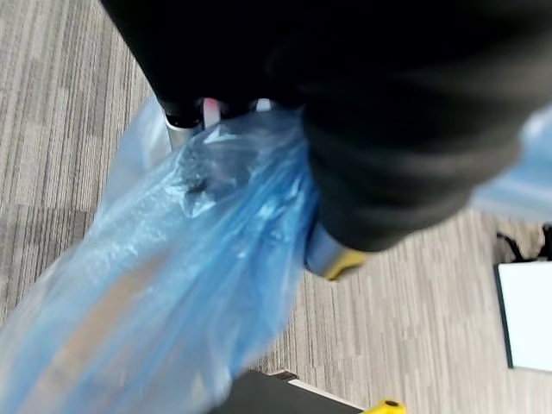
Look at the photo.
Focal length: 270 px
### Which is closer to the camera if you compare the spot at [150, 68] and the spot at [78, 289]?
the spot at [150, 68]

### What distance is the spot at [24, 291] from the camera at? No need to be exact.
0.44 m

### What depth does the camera see the spot at [9, 235] at? No need to be exact.
0.44 m

